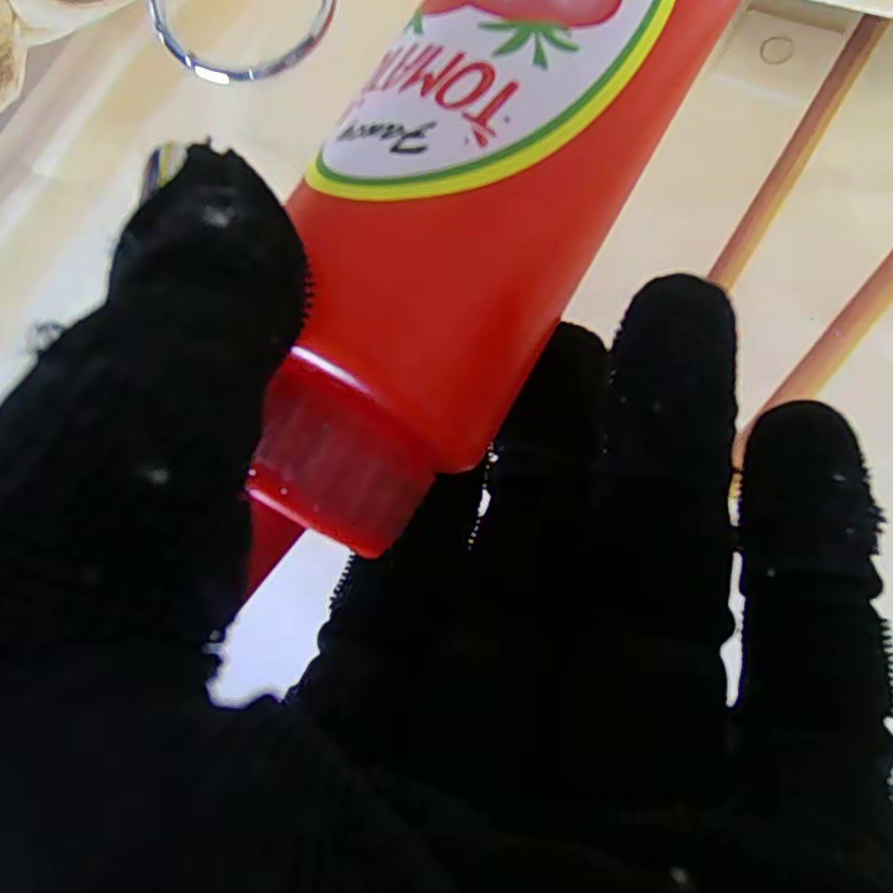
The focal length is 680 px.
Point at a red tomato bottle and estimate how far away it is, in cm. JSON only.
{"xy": [457, 200], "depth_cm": 10.7}
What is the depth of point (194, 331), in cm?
6.9
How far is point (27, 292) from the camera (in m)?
0.33
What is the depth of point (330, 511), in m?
0.10
